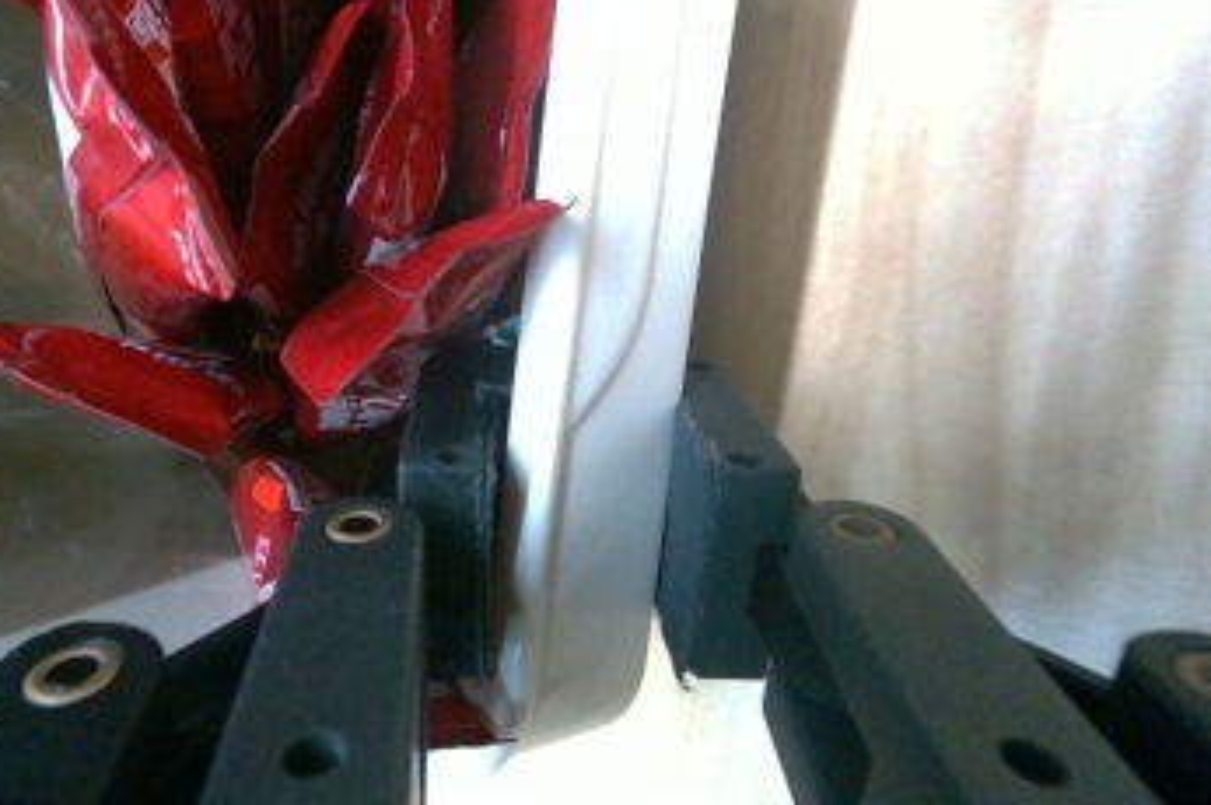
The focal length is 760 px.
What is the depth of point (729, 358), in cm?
13.2
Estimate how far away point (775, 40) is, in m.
0.124
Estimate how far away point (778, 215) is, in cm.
12.4
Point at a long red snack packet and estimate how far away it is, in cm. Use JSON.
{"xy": [414, 302], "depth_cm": 8.0}
